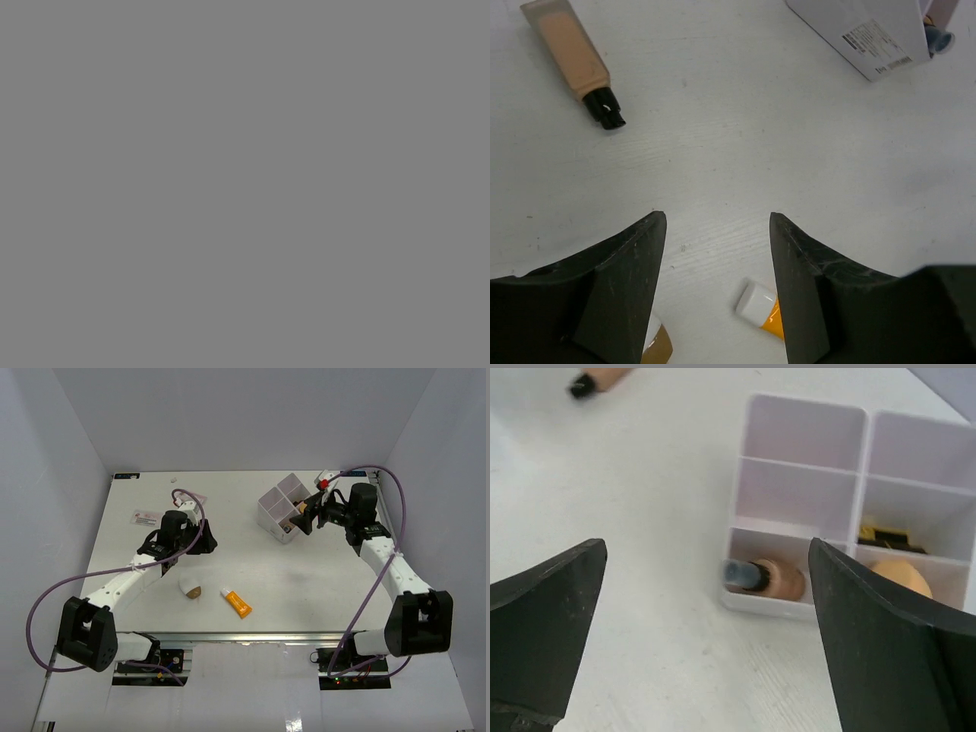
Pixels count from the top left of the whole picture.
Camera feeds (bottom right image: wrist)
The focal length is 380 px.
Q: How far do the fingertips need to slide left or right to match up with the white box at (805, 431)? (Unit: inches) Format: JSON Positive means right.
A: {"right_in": 3.0}
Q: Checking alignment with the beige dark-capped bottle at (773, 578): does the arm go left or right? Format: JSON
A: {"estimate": "right"}
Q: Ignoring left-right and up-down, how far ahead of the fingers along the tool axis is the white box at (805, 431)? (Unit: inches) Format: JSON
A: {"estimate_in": 6.7}
